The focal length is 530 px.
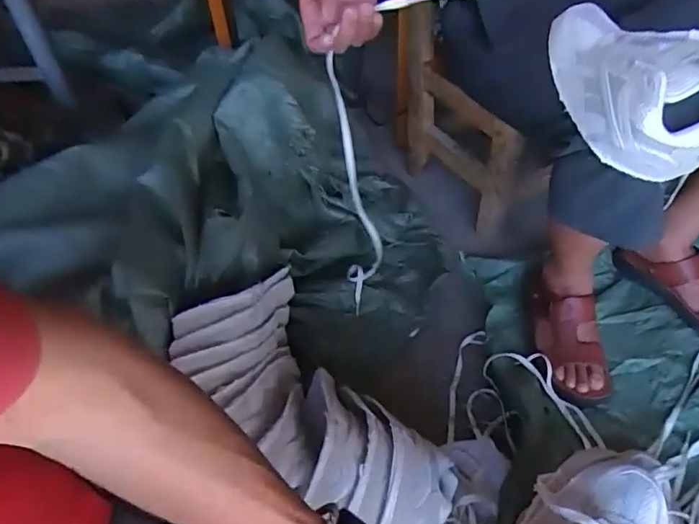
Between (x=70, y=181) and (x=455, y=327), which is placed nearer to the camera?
(x=455, y=327)

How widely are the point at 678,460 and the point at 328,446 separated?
1.655ft

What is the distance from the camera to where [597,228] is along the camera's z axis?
2.115ft

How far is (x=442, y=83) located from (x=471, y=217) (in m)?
0.375

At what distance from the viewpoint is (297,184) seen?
1192 millimetres

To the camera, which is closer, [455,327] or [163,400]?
[163,400]

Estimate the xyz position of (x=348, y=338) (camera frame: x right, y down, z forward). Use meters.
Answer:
(0.004, 0.138, 0.968)

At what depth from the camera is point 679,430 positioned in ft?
2.408

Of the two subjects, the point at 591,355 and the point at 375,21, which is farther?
the point at 591,355

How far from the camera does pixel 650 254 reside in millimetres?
938

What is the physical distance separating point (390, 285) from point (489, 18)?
0.510m

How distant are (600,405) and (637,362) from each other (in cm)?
12.0

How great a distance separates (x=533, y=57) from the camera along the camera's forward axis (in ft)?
2.614

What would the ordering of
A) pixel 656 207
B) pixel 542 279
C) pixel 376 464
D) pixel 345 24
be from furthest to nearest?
pixel 542 279
pixel 345 24
pixel 376 464
pixel 656 207

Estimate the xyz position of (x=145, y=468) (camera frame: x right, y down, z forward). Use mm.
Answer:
(-101, 105, 290)

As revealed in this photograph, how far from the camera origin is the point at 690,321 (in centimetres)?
90.6

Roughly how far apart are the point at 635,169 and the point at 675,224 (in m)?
0.461

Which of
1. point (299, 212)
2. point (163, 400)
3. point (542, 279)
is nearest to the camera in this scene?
point (163, 400)

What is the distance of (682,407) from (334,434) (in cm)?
55.8

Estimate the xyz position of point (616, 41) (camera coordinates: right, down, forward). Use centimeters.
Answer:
(29.3, -24.3, 54.9)

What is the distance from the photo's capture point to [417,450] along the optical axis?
630mm

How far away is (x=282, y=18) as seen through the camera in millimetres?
2356

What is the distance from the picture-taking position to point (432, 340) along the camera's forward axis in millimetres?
957
